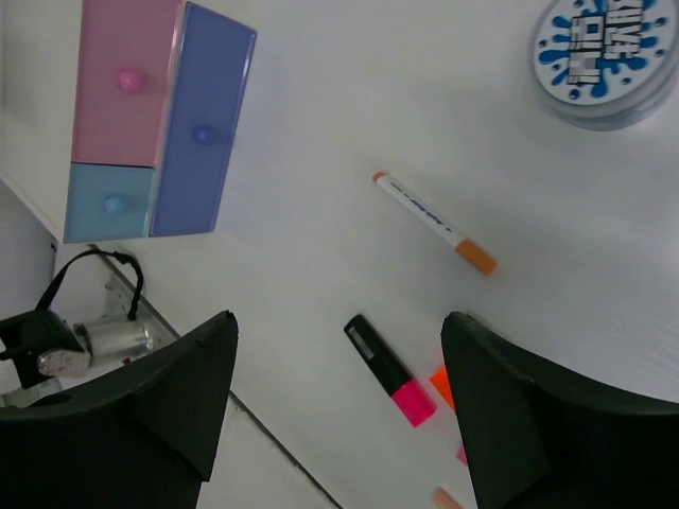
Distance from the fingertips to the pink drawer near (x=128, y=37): 33.2 centimeters.
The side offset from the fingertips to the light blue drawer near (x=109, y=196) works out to 21.5 centimeters to the left.
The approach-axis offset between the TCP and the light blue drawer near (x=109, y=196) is 21.7 centimeters.
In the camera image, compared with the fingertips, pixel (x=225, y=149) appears higher.
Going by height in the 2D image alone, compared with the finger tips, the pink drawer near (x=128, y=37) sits higher.
